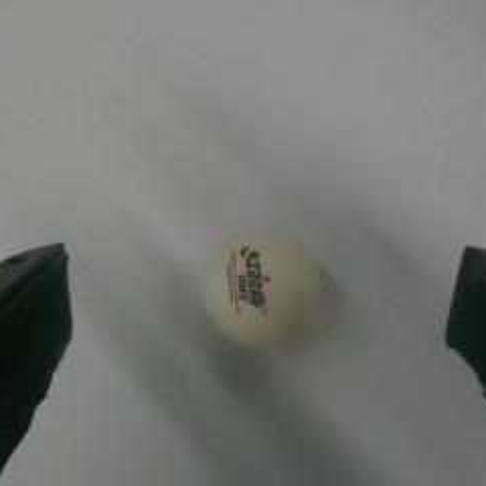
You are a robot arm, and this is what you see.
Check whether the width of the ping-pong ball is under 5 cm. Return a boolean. true
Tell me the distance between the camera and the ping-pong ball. Close to 13 cm.
